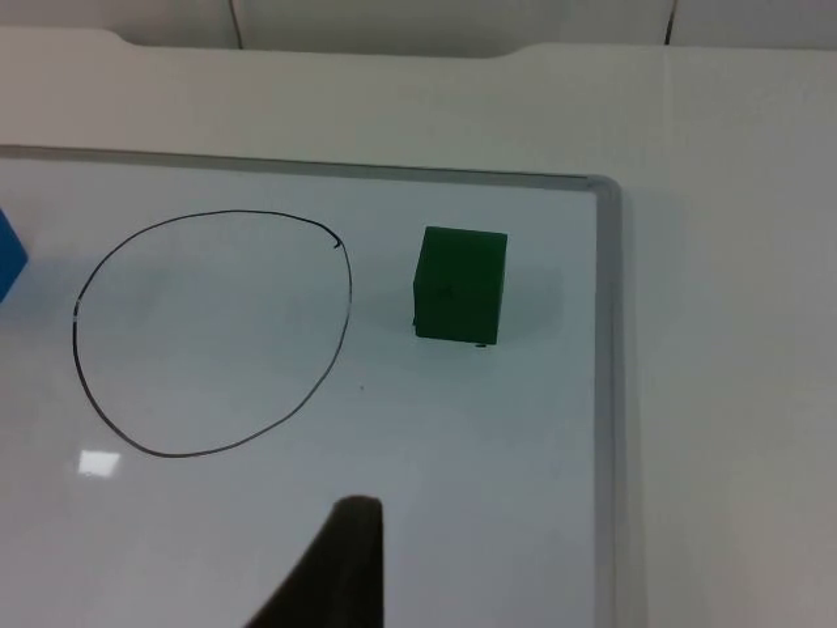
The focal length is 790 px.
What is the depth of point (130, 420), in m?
0.457
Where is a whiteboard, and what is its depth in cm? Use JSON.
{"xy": [211, 321], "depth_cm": 50.5}
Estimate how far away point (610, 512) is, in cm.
40.5
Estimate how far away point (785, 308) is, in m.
0.491
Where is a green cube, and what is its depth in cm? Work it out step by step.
Location: (461, 274)
Endpoints: (452, 339), (464, 231)
Apparent span = sqrt((464 - 452)^2 + (339 - 231)^2) = 109 px
True span: about 6.4 cm
Distance from the camera = focal length * true span / apparent span = 790 * 6.4 / 109 = 46.4 cm
